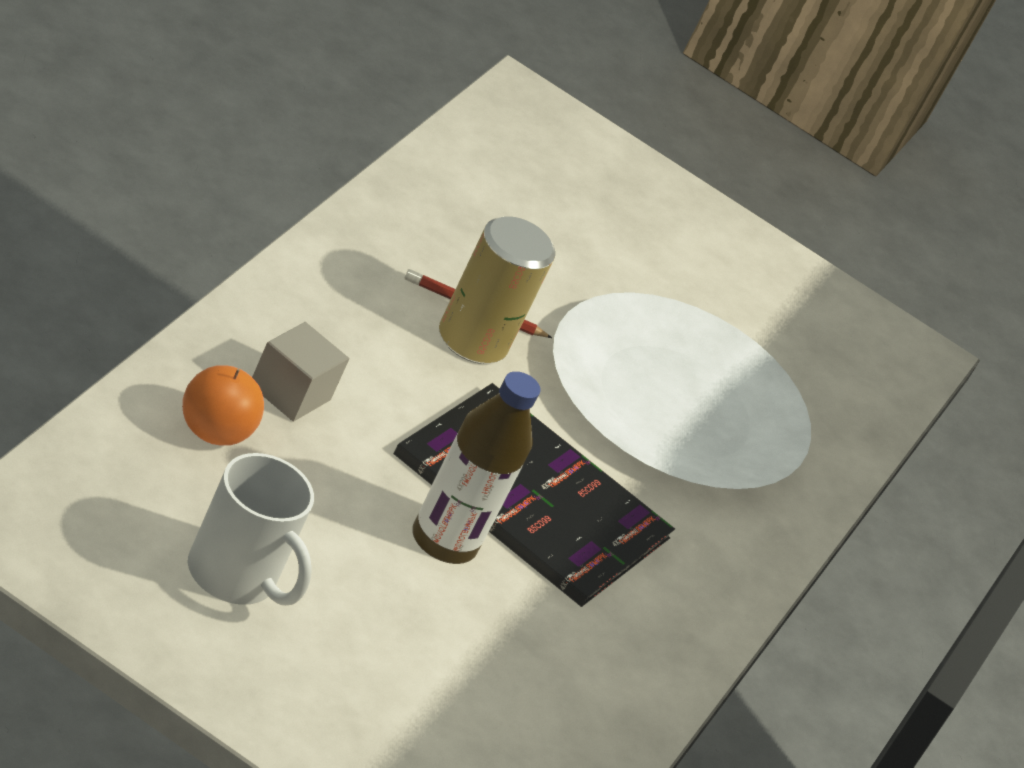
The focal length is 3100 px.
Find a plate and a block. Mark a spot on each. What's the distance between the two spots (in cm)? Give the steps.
Plate: at (682, 390), depth ≈ 279.8 cm
Block: at (299, 371), depth ≈ 254.9 cm
Offset across the image ≈ 32.9 cm
Depth offset = 279.8 − 254.9 = 24.9 cm
Straight-line distance = √(offset across the image² + depth offset²) = √(32.9² + 24.9²) = 41.3 cm
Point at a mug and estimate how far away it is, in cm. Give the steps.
Pixel: (254, 532)
Opposite edges: (248, 603), (253, 453)
Size in pixels = √((253 − 248)² + (603 − 453)²) = 150 px
Actual size ≈ 11.6 cm
Depth = focal length × actual size ÷ size in pixels = 3100 × 11.6 ÷ 150 = 239.7 cm
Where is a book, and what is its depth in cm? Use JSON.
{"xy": [554, 507], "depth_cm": 259.9}
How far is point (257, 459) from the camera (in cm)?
238.6
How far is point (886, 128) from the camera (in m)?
4.346
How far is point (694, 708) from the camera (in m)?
2.498
